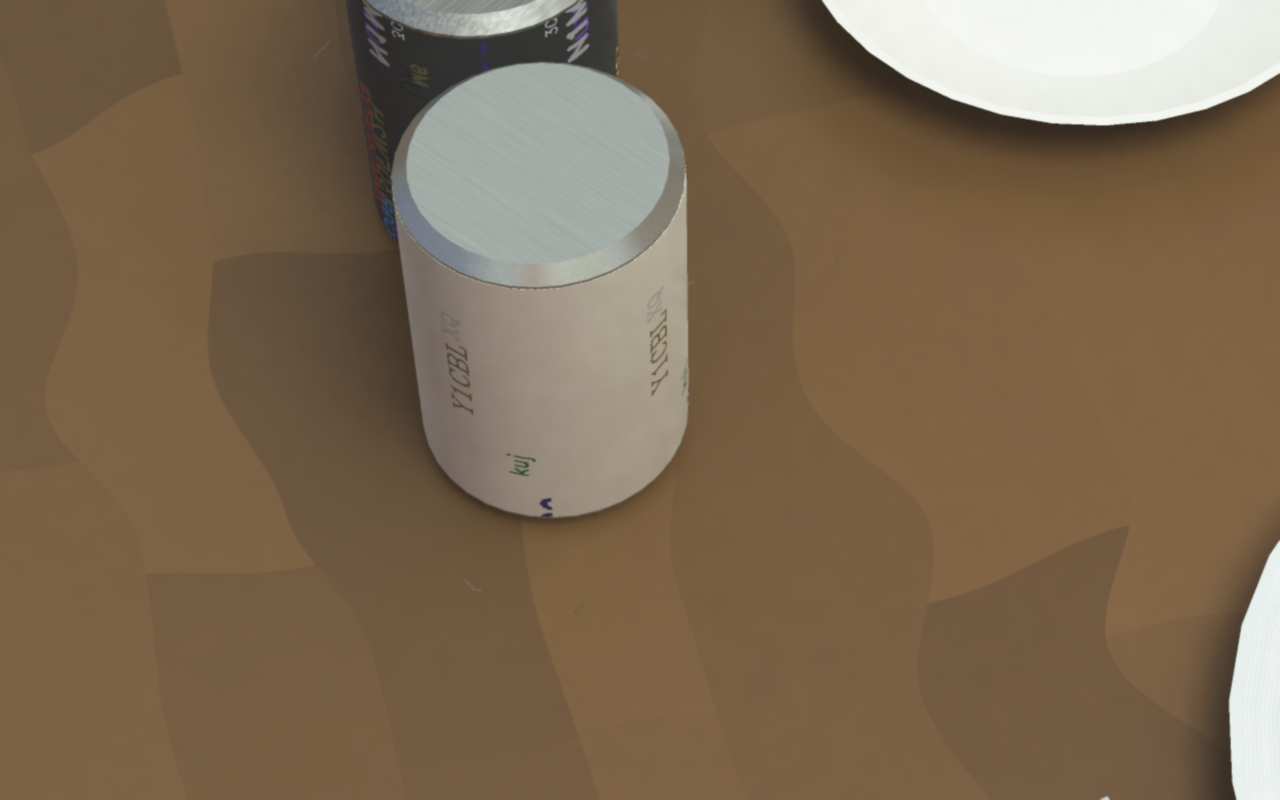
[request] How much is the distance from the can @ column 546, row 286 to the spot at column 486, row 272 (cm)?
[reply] 1.5 centimeters
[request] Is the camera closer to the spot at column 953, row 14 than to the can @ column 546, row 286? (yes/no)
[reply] No
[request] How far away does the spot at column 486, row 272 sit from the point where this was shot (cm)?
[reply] 73.0 centimeters.
